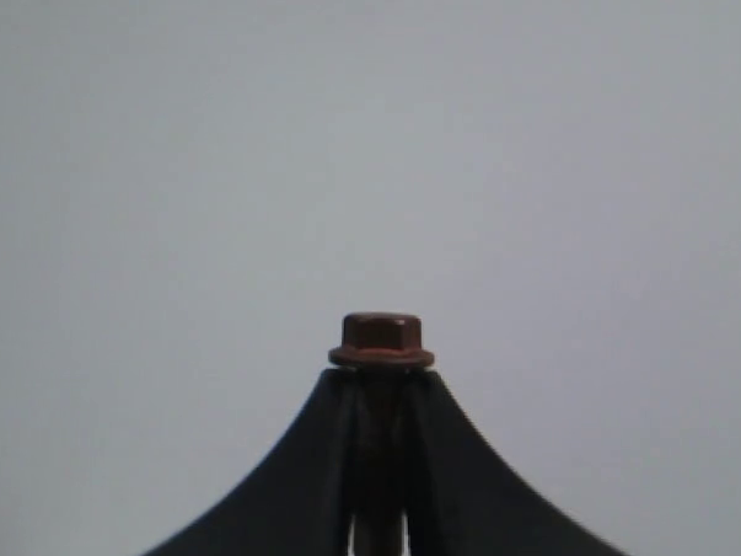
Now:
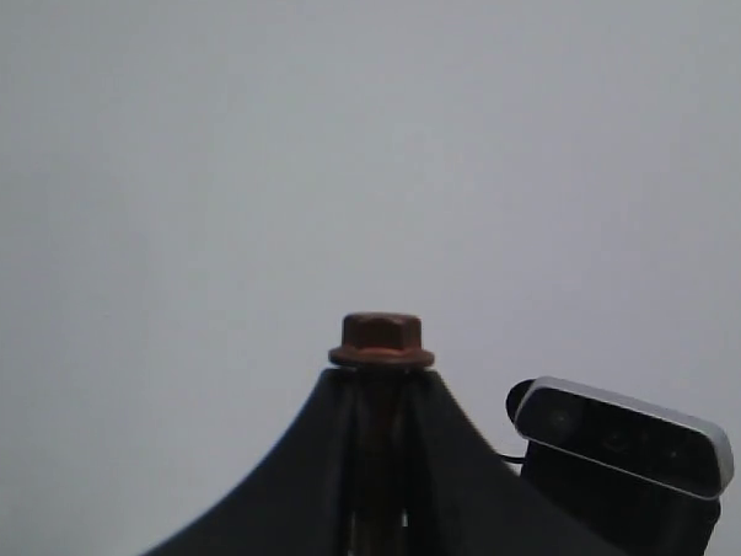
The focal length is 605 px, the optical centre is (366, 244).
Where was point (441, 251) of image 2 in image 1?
hidden
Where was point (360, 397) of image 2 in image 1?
on the gripper
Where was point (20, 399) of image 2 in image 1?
out of view
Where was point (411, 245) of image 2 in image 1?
hidden
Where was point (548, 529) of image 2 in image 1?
on the gripper
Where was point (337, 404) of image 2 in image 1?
on the gripper
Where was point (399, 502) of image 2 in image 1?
on the gripper
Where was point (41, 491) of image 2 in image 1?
out of view
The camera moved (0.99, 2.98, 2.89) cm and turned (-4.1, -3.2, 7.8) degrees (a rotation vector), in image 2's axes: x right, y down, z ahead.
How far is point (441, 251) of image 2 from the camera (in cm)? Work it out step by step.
In image 1: hidden, so can't triangulate
Depth ≈ 57.8 cm
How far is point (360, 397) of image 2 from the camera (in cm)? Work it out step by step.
In image 1: it moves with the camera, so can't triangulate
Depth ≈ 10.9 cm
